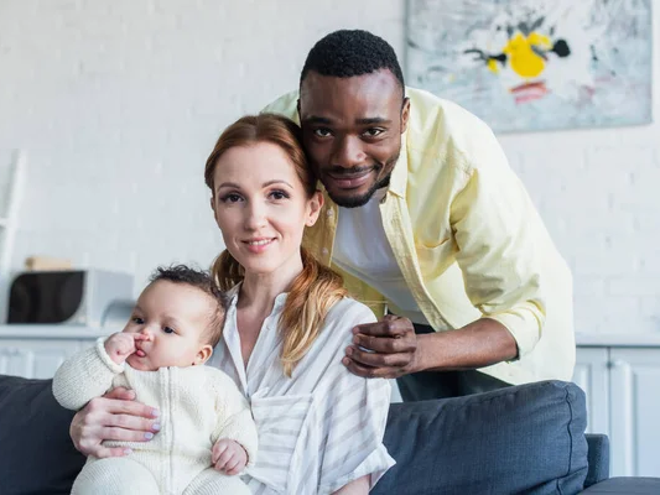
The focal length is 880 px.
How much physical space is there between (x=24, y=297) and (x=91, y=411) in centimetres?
299

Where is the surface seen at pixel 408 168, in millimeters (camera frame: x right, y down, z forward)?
(172, -173, 1935)

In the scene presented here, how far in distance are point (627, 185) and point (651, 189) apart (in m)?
0.10

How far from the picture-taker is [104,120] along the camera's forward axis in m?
4.53

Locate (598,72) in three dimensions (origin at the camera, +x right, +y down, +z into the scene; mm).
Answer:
(1102, -719, 3612)

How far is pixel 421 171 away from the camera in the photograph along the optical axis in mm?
1928

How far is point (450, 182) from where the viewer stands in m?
1.89

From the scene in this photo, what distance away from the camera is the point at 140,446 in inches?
54.7

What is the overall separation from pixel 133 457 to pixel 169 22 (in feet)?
11.1

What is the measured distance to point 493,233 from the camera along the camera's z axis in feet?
6.16

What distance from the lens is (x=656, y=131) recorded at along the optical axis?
3.54 m

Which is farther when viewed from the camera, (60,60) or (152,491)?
(60,60)

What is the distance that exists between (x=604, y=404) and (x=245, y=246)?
1.94 m

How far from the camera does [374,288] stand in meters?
2.17

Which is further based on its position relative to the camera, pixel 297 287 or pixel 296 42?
pixel 296 42

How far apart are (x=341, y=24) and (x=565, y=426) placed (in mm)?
2856

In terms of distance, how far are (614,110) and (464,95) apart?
619 mm

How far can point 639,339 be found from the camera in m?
2.99

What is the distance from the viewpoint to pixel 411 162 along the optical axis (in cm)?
193

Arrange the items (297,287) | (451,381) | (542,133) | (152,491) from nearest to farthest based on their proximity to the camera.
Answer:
1. (152,491)
2. (297,287)
3. (451,381)
4. (542,133)

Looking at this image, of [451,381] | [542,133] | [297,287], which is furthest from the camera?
[542,133]

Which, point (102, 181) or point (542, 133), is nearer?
point (542, 133)

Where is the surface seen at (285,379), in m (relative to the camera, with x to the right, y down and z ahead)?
(-0.08, 0.23, 1.51)
